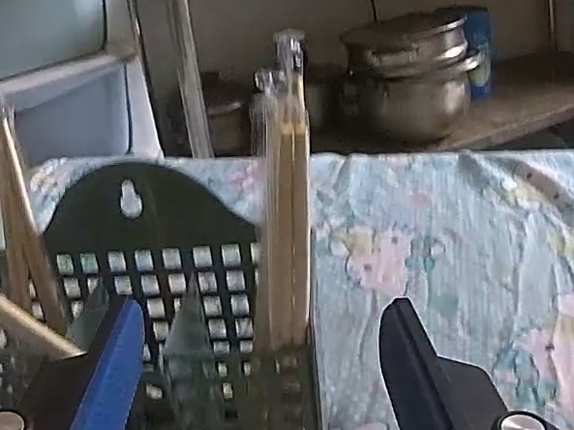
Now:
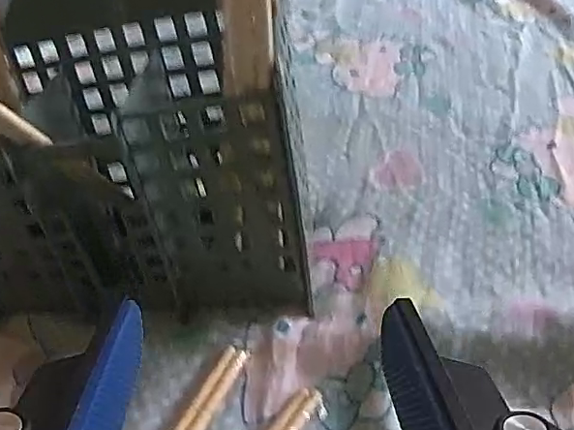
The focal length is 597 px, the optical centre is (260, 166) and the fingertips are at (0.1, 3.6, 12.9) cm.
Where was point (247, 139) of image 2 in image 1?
[279, 380]
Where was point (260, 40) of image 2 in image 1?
[299, 296]
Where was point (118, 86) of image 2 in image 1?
[154, 301]
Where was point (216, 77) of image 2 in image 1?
[247, 304]
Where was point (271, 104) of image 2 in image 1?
[304, 354]
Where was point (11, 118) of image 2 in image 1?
[57, 342]
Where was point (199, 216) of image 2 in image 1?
[225, 414]
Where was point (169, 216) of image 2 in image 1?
[197, 414]
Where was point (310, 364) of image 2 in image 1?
out of view
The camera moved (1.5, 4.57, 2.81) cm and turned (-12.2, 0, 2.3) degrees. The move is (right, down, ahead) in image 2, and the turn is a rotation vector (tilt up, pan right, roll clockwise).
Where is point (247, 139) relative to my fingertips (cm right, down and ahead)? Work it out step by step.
Match in image 1: (279, 380)
Lens distortion: too large to triangulate
Depth ≈ 21.3 cm
Right of the camera = (x - centre x) × depth / focal length = (247 - 260) × 21.3 / 597 = -0.5 cm
Down from the camera = (y - centre y) × depth / focal length = (139 - 166) × 21.3 / 597 = -1.0 cm
From the fingertips = (right, down, depth) - fingertips = (-0.5, -1.0, 21.3) - (0.1, 3.6, 12.9) = (-0.6, -4.6, 8.4) cm
Between the fingers? no
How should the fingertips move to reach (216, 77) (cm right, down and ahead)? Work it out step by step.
Match in image 1: (247, 304)
Lens distortion: small
With the camera's turn undone = (247, 304) rotated by (12.2, 0, -2.3) degrees = (250, 175)
Disparity in y = 175 - 77 = 98 px
Pixels from centre = 175 - 166 = 9 px
Depth = (focal length × move down - pixels from centre × move ahead) / disparity = (597 × 4.57 - 9 × 2.81) / 98 = (2728.29 - 25.29) / 98 = 2703 / 98 = 27.6 cm
Right of the camera = (x - centre x) × depth / focal length = (216 - 260) × 27.6 / 597 = -2.0 cm
Down from the camera = (y - centre y) × depth / focal length = (77 - 166) × 27.6 / 597 = -4.1 cm
From the fingertips = (right, down, depth) - fingertips = (-2.0, -4.1, 27.6) - (0.1, 3.6, 12.9) = (-2.1, -7.7, 14.7) cm
Between the fingers? no
